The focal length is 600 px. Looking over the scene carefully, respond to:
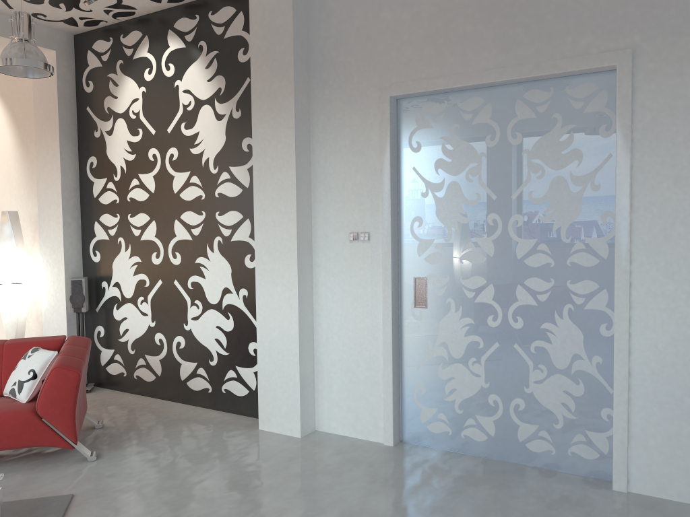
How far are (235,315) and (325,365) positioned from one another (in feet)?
3.10

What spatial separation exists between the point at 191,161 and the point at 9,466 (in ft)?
8.79

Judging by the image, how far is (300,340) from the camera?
14.6 ft

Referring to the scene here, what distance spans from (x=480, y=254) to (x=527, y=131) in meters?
0.84

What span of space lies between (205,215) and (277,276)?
1048 mm

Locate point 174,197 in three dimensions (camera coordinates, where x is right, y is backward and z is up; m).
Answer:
(-1.51, -5.30, 0.54)

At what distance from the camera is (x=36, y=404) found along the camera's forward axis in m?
3.95

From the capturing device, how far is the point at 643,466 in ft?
11.3

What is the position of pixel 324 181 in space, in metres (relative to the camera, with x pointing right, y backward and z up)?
(-0.15, -4.47, 0.58)

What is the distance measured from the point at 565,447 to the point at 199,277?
318cm

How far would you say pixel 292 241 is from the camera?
4.41m

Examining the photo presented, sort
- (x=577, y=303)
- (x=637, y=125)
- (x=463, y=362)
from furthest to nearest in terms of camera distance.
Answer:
1. (x=463, y=362)
2. (x=577, y=303)
3. (x=637, y=125)

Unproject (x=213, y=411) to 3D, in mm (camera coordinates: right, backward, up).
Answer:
(-1128, -5141, -1319)

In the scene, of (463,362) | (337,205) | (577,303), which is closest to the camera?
(577,303)

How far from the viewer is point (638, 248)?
134 inches

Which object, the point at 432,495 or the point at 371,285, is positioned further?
the point at 371,285

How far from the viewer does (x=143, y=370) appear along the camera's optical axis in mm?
5633

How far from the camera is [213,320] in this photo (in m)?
5.13

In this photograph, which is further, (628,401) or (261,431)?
(261,431)

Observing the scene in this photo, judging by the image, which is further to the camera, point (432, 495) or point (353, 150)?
point (353, 150)

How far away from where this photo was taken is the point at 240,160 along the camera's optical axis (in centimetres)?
488

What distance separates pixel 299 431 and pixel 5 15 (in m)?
4.46

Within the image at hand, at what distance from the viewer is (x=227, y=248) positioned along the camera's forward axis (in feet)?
16.4
